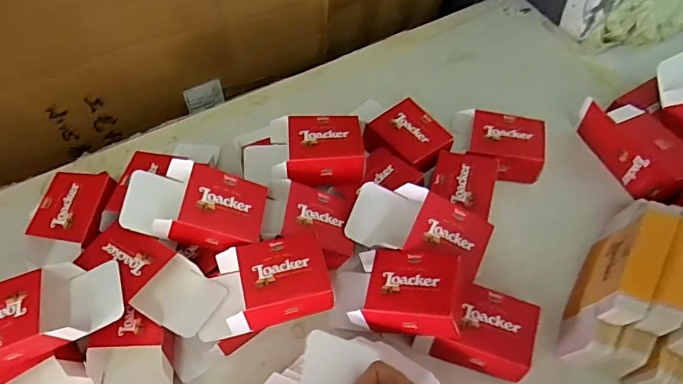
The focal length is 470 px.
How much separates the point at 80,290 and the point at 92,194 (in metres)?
0.135

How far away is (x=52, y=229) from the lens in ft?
1.766

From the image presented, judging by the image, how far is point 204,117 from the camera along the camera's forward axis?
0.782m

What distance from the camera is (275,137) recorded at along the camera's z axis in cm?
67.4

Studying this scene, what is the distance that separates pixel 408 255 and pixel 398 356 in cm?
11.8

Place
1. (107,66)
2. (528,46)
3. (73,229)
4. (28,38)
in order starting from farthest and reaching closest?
(528,46) > (107,66) > (28,38) > (73,229)

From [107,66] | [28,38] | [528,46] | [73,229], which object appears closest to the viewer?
[73,229]

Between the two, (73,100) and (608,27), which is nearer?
(73,100)

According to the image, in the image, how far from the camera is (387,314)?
21.01 inches

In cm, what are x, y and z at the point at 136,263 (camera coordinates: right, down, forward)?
(-23.9, 8.3, 50.9)

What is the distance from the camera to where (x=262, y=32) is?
0.845m

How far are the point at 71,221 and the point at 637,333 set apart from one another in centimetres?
66.6

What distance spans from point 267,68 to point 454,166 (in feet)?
1.449

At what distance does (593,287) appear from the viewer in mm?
581

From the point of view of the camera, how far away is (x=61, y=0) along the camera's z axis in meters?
0.653

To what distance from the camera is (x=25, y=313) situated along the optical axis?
42.5 centimetres

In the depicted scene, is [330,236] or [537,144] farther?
[537,144]

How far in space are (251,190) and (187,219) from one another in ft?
0.292

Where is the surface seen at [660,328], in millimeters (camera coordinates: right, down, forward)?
(333, 147, 530)

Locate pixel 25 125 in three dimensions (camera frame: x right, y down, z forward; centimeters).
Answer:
(-55.0, -11.7, 75.7)

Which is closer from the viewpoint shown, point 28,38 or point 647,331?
point 647,331

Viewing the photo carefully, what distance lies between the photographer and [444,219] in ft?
1.931

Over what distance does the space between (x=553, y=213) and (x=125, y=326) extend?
1.965ft
